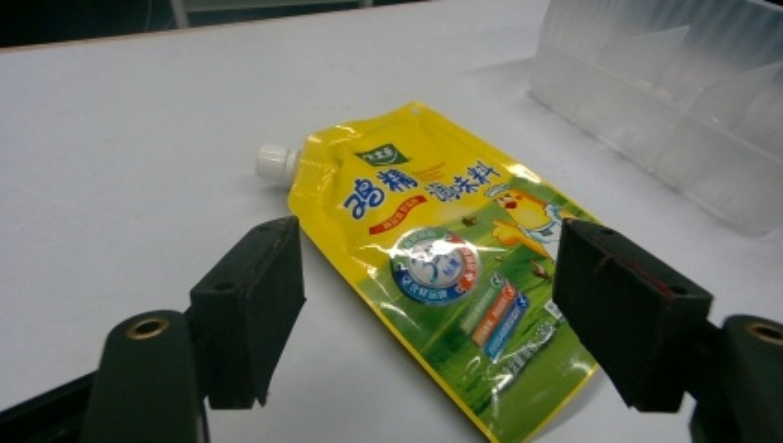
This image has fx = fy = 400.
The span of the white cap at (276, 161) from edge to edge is 2.0 cm.
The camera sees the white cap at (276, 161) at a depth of 22.3 cm.
